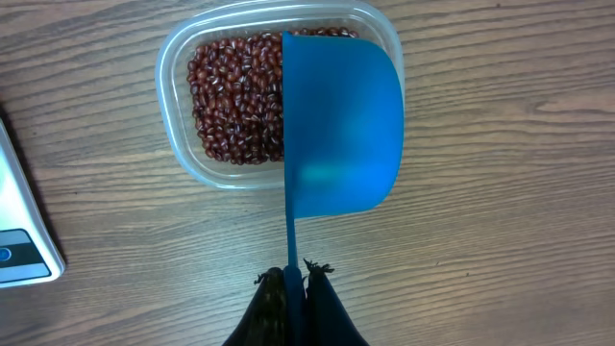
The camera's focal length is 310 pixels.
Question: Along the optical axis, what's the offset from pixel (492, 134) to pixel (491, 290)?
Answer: 65 millimetres.

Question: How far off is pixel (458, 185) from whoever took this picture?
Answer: 320 millimetres.

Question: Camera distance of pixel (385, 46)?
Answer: 204 millimetres.

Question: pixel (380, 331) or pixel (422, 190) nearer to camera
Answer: Pixel (422, 190).

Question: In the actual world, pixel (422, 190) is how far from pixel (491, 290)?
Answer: 170 millimetres.

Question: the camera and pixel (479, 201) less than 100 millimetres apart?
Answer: No.

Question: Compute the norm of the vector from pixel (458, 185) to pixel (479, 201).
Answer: 33 millimetres.

